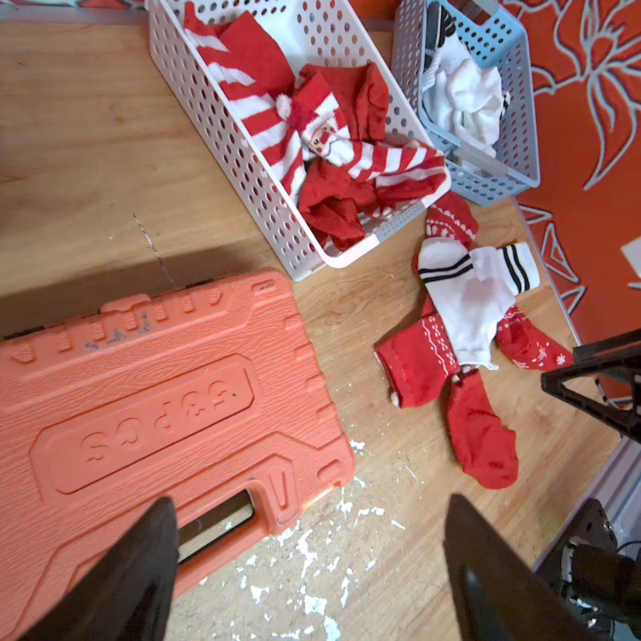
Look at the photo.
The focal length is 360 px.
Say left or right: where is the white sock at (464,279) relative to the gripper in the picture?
Right
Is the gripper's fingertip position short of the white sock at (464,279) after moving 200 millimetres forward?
Yes
